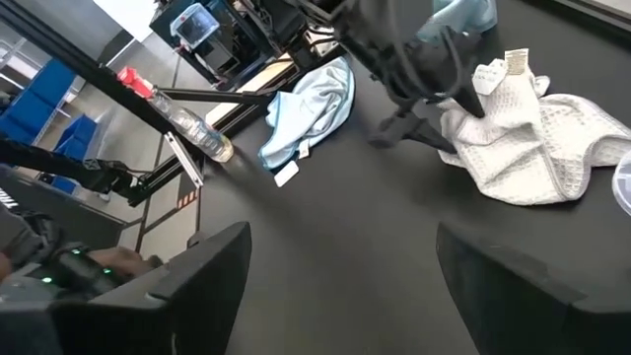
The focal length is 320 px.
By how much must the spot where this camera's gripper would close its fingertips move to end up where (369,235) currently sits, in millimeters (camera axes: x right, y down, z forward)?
(63, 59, 331)

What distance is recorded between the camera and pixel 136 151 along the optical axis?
11.661 feet

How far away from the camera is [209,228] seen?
25.91 inches

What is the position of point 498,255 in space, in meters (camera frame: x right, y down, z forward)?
(0.046, 0.019, 0.080)

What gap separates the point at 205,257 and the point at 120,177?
93.4cm

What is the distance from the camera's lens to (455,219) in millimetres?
386

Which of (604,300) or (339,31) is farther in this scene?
(339,31)

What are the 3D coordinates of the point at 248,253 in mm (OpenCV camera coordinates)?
(-21, 24, 101)

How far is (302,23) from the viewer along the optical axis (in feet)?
2.17

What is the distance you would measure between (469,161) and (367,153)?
0.17 metres

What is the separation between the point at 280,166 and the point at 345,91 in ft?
0.64

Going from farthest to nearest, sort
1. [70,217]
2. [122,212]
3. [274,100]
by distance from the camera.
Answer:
[122,212]
[70,217]
[274,100]

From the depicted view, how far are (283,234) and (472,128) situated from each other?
1.063 feet

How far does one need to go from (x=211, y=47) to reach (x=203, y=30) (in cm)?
16.5

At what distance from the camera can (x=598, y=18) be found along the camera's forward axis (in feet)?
1.31

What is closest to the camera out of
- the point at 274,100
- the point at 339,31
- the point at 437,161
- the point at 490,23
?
the point at 339,31

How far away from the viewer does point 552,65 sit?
42.1 centimetres

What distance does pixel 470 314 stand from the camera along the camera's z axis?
0.09m

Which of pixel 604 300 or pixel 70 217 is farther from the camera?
pixel 70 217

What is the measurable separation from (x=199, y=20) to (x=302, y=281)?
9.158 ft

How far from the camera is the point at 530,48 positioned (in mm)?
454

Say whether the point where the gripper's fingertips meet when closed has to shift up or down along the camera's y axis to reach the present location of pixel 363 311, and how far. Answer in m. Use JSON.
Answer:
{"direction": "down", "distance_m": 0.143}

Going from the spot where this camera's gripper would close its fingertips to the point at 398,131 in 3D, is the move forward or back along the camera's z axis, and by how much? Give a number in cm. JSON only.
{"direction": "forward", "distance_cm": 26.1}

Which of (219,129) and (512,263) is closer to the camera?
(512,263)

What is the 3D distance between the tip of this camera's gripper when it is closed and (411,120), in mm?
299

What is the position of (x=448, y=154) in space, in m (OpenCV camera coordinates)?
(0.177, -0.033, 0.424)

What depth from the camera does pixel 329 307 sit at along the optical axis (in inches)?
16.34
